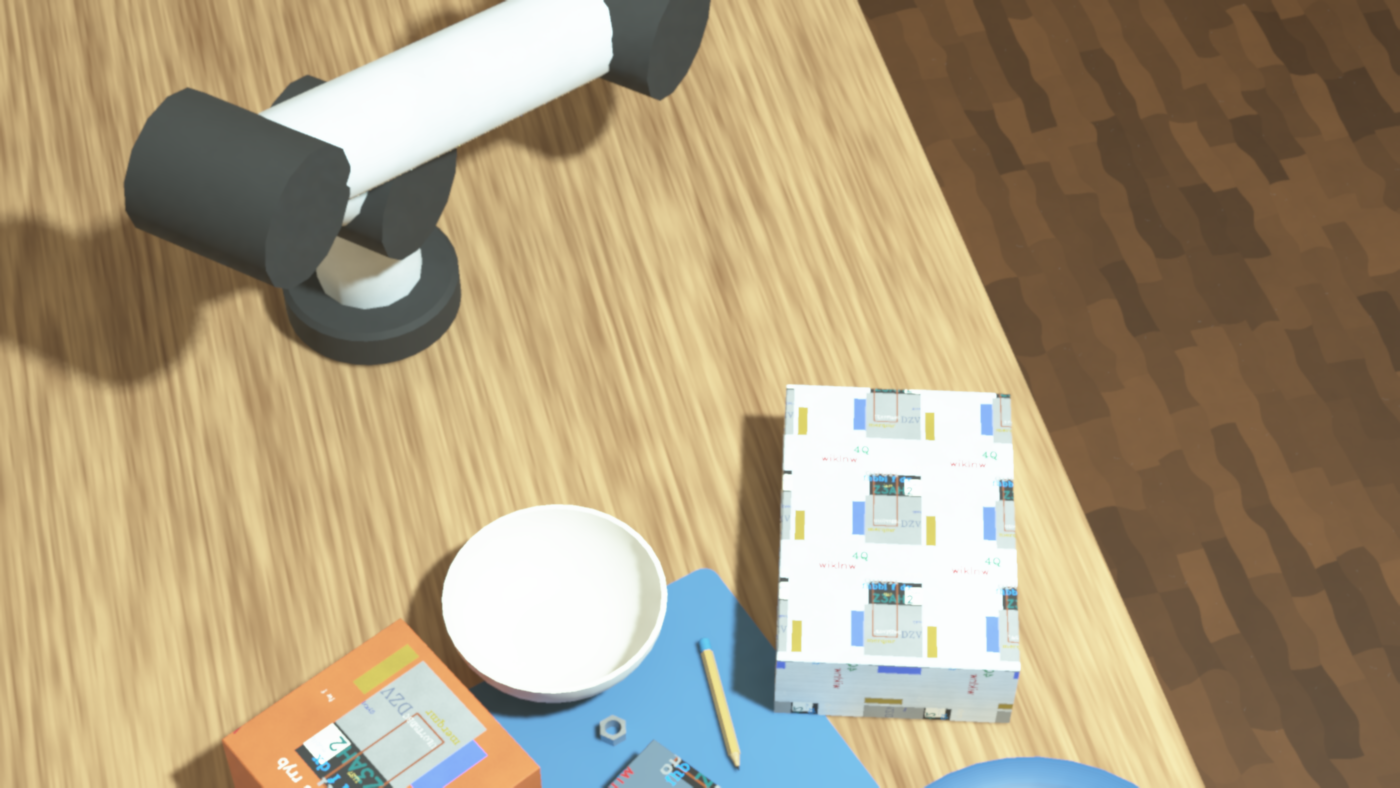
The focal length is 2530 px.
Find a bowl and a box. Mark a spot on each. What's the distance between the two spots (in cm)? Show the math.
Bowl: pixel (554, 602), depth: about 166.4 cm
Box: pixel (897, 555), depth: about 161.5 cm
Difference in the image plane: about 22.5 cm
Depth difference = 166.4 - 161.5 = 4.9 cm
Distance = sqrt(difference in the image plane^2 + depth difference^2) = sqrt(22.5^2 + 4.9^2) = 23.0 cm
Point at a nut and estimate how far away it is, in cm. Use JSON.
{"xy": [613, 723], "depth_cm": 160.8}
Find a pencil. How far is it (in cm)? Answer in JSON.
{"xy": [720, 701], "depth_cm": 161.5}
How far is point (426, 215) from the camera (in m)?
1.726
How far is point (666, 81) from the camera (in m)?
1.768
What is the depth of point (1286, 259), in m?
2.834
